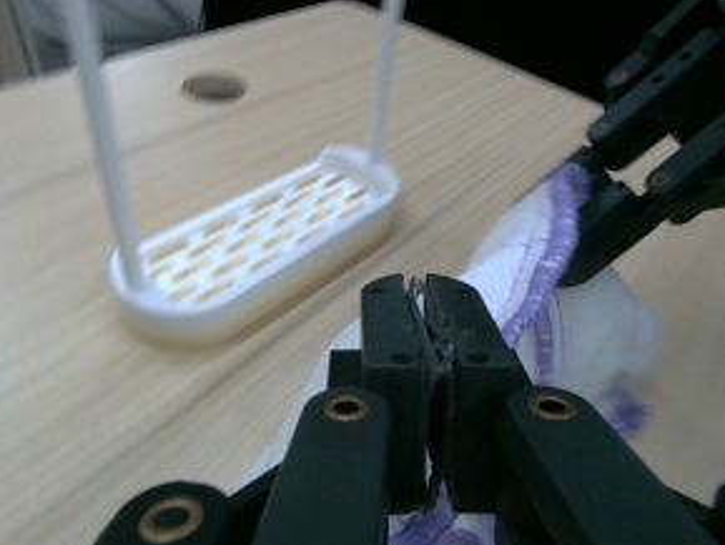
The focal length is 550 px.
(1) Say the depth of the surface at (x=204, y=26). Tell me briefly.
Solution: I'd estimate 54.0in.
(2) How far is the surface at (x=605, y=262) from where the picture was taken? Tell me briefly.
Solution: 7.1in.
(3) What's the distance to the surface at (x=618, y=290) from the camera position? Tell me briefly.
Solution: About 8.0in from the camera.
(4) camera to the surface at (x=99, y=197) distance pls
Tell me briefly.
Solution: The camera is 12.3in from the surface at (x=99, y=197).
